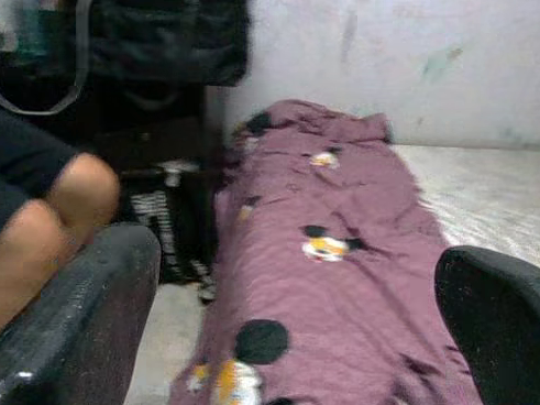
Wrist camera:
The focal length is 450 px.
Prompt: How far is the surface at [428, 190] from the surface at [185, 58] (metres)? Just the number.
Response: 0.705

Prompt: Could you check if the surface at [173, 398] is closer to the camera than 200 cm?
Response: yes

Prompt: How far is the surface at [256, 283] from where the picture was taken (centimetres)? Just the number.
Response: 76.9

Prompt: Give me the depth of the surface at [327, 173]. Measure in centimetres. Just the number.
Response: 117.5

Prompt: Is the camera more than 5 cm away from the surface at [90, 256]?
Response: yes

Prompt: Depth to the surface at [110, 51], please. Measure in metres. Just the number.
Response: 1.059

